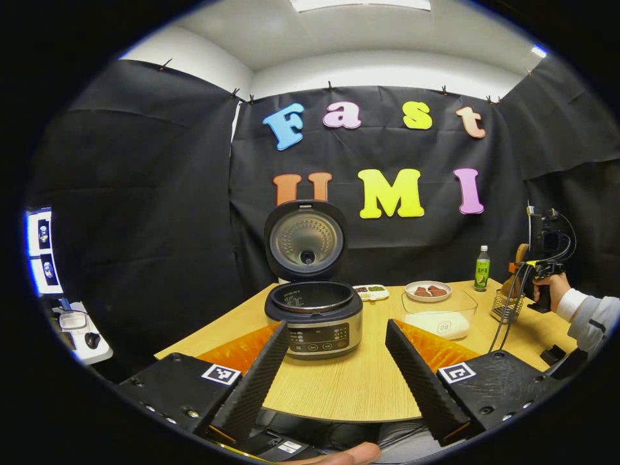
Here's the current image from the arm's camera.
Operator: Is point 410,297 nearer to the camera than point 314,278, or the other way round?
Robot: Pretty sure it's point 314,278.
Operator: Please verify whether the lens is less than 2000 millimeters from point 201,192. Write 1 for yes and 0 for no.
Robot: 1
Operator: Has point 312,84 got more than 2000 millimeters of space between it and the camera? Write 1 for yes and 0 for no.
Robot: 0
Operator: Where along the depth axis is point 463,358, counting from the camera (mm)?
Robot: About 65 millimeters from the camera.
